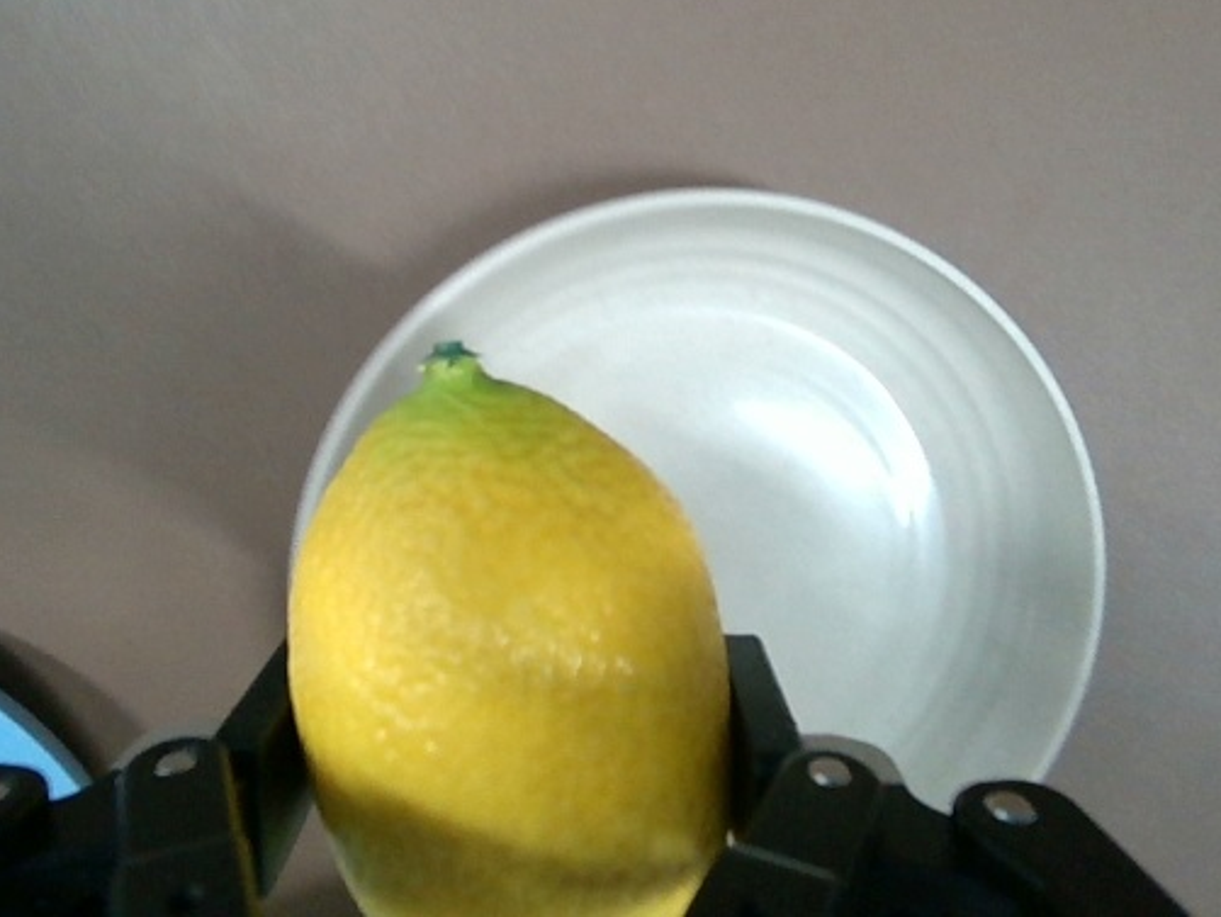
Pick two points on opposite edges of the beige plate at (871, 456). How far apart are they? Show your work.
Physical size ≈ 18.5 cm
Opposite edges: (411, 311), (1103, 598)
Size in the image = √((1103 - 411)² + (598 - 311)²) = 749 px
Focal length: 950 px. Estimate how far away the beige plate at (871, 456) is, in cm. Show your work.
Depth = focal length · physical size / size in the image = 950 · 18.5 / 749 = 23.5 cm
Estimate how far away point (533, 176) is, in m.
0.23
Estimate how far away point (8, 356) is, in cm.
23.2
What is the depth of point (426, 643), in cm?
11.5
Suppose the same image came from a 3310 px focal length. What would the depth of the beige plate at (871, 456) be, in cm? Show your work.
Depth = focal length · physical size / size in the image = 3310 · 18.5 / 749 = 81.8 cm
